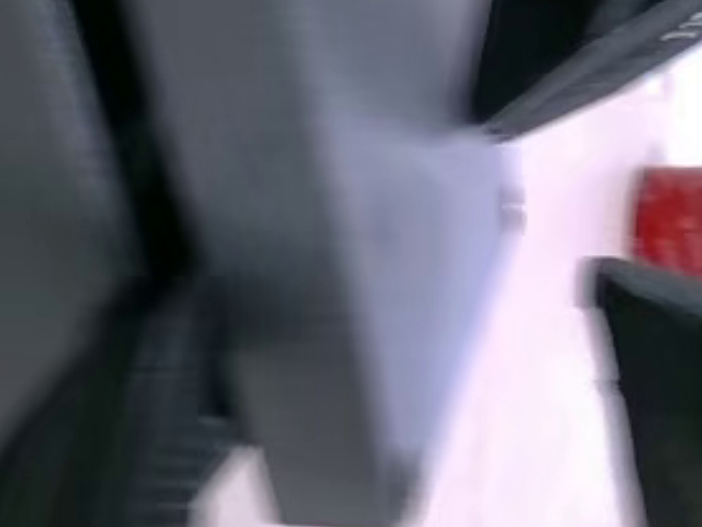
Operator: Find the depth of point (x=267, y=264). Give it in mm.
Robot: 98 millimeters
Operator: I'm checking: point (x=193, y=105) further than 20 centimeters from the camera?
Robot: No
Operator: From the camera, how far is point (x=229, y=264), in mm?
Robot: 97 millimeters
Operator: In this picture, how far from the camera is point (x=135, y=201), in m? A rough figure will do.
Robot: 0.09 meters
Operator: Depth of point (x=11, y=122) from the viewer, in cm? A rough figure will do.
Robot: 9 centimeters
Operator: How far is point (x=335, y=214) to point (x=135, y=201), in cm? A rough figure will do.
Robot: 2 centimeters
